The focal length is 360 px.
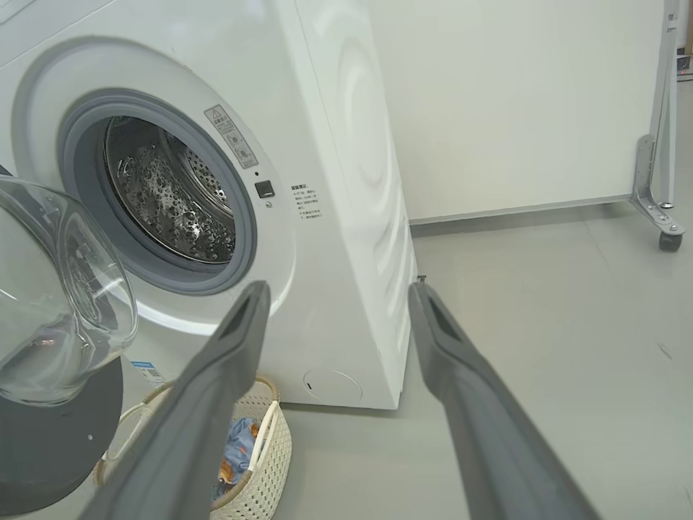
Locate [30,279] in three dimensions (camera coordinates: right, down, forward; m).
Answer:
(-0.326, 0.020, 0.339)

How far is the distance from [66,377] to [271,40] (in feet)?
1.30

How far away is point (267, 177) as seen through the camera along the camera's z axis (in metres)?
0.43

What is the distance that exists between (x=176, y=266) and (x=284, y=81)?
0.41 meters

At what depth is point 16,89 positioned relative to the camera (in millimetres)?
404

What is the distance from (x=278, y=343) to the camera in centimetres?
57.6

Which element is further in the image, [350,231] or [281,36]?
[350,231]

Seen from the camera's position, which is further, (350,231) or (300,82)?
(350,231)

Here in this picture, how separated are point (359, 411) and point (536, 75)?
81.8 centimetres

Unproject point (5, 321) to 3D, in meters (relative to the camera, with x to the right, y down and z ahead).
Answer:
(-0.318, 0.058, 0.303)

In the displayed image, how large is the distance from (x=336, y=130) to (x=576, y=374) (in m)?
0.58

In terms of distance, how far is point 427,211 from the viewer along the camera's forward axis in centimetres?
104.1

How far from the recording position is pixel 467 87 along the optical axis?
33.40 inches

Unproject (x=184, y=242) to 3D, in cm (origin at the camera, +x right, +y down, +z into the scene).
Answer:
(-32.8, -3.6, 69.4)

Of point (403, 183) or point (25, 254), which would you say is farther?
point (403, 183)

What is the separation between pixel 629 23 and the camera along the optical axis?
734 mm

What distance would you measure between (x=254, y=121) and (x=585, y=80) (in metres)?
0.80

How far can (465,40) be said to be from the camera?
797 millimetres

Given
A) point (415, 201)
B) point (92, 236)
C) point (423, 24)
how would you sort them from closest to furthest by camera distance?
point (92, 236)
point (423, 24)
point (415, 201)

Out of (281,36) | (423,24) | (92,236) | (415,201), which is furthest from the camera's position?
(415,201)

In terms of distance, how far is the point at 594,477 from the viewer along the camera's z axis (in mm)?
494

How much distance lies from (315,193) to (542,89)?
712 millimetres

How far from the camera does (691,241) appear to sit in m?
0.84
